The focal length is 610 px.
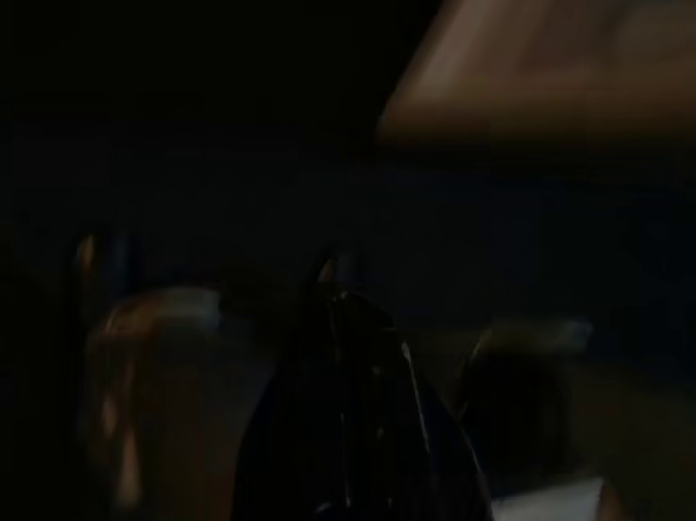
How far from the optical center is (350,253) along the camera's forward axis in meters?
0.727

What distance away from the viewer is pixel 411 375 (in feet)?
0.262

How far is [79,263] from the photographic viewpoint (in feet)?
1.881

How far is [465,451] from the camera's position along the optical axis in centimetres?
7.1

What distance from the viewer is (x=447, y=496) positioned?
0.218 feet

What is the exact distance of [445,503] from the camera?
0.066 meters
